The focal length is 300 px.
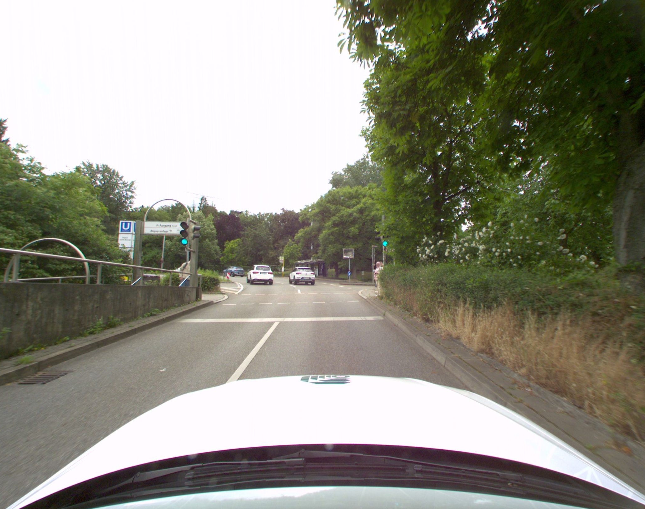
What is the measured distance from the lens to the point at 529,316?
379 centimetres

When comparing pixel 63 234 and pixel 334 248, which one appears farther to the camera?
pixel 334 248

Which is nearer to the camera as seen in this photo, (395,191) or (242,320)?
(242,320)

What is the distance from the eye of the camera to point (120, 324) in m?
6.89

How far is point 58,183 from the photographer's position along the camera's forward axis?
337 inches

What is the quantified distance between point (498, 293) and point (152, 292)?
8.25 m

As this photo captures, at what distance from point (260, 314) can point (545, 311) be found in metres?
7.29

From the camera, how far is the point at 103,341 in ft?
18.7

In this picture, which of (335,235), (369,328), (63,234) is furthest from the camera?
(335,235)

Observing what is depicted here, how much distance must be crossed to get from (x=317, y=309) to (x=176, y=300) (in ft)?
15.0

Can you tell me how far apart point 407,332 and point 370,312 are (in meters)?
2.91

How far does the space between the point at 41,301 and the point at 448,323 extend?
6.97 metres

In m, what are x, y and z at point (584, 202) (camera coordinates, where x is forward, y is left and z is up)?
(4.89, -4.23, 0.83)

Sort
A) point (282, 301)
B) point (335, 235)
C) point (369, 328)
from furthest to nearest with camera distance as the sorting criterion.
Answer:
point (335, 235), point (282, 301), point (369, 328)

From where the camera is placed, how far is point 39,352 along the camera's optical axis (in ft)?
15.2

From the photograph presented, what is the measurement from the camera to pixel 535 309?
12.3 ft

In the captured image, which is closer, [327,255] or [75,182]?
[75,182]

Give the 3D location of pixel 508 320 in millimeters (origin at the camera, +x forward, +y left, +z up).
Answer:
(4149, -2565, -911)

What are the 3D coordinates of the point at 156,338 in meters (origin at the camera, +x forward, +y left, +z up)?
(6.19, 3.44, -1.73)

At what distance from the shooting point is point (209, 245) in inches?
2517

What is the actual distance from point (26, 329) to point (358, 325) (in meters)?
6.22

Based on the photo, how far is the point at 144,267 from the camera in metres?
8.10

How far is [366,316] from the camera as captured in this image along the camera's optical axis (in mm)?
8481
